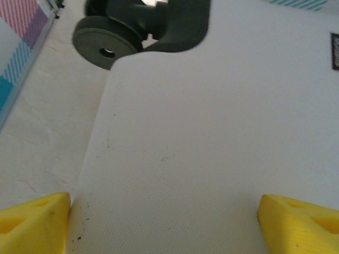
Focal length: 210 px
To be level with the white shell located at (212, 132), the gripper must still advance 2.7 cm.
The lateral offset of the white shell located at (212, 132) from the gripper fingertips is 2.3 cm right.
